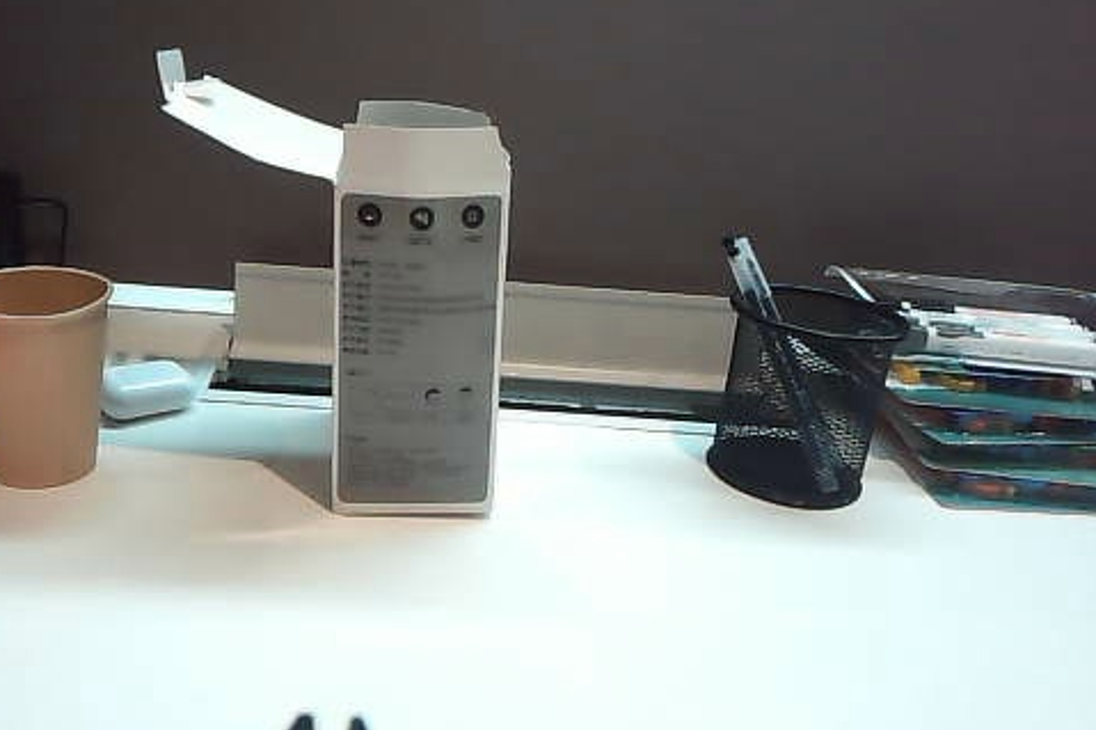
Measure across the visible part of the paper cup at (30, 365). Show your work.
True span ≈ 11.2 cm
Edge pixels: (30, 266), (30, 486)
Span in pixels = 486 − 266 = 220 px
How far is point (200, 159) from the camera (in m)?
0.72
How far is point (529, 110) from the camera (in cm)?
70.4
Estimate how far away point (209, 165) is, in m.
0.72
